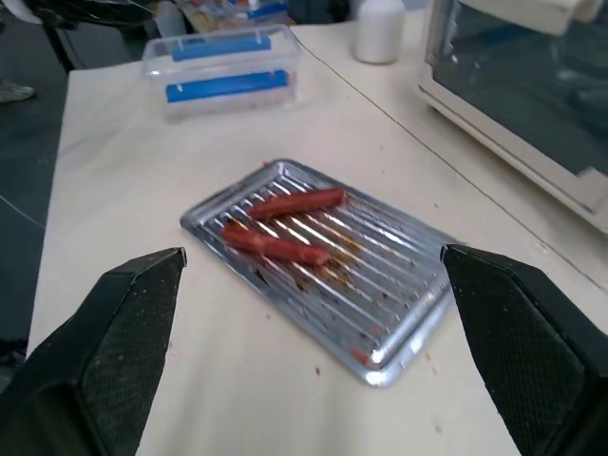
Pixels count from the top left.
Please tell me the depth of the spot at column 114, row 404 as seen from the camera.
(A) 6.3 centimeters
(B) 1.8 centimeters
(C) 3.4 centimeters
(D) 1.0 centimeters
Answer: (A)
Find the real distance, not the image one, between the spot at column 161, row 171 and the spot at column 252, row 317.
(A) 11.4 centimeters
(B) 21.0 centimeters
(C) 38.7 centimeters
(D) 6.2 centimeters
Answer: (B)
Of the spot at column 48, row 235 and the spot at column 194, row 173, which has the smaller depth?
(A) the spot at column 48, row 235
(B) the spot at column 194, row 173
Answer: (A)
Does the spot at column 170, row 167 appear deeper in the image than the spot at column 85, row 410?
(A) No
(B) Yes
Answer: (B)
